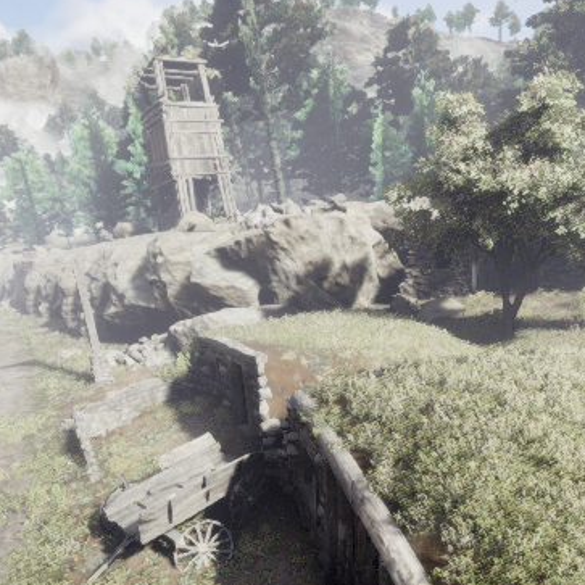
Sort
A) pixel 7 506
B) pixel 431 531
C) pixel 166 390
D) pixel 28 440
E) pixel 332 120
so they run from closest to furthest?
pixel 431 531 → pixel 7 506 → pixel 28 440 → pixel 166 390 → pixel 332 120

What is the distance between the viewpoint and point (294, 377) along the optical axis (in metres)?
12.4

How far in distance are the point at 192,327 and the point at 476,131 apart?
12.7 meters

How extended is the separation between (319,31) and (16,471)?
3048 centimetres

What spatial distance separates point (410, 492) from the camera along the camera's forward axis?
619 centimetres

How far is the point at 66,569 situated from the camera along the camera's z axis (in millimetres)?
9570

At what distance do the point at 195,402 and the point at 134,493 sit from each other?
19.2ft

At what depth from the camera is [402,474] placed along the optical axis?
6.55 metres

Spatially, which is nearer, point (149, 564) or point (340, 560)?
point (340, 560)

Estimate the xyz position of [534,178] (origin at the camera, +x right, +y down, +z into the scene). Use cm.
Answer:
(608, -280, 1320)

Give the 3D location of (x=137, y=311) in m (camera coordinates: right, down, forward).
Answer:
(-7.10, 1.00, 23.97)

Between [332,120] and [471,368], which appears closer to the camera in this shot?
[471,368]

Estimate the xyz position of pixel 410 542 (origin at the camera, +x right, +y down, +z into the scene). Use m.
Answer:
(1.34, 2.84, 5.53)

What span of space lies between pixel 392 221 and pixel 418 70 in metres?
18.6

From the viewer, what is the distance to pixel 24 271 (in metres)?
41.0

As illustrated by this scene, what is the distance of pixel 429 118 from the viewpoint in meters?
36.9

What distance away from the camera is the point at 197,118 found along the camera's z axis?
1188 inches

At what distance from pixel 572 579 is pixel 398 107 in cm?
3866

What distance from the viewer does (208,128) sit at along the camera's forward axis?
30479 millimetres

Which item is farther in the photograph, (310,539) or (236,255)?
(236,255)

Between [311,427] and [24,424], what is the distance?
36.9 ft

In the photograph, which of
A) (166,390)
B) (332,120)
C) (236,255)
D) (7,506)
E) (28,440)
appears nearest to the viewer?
(7,506)

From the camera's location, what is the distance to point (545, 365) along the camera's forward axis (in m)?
8.56
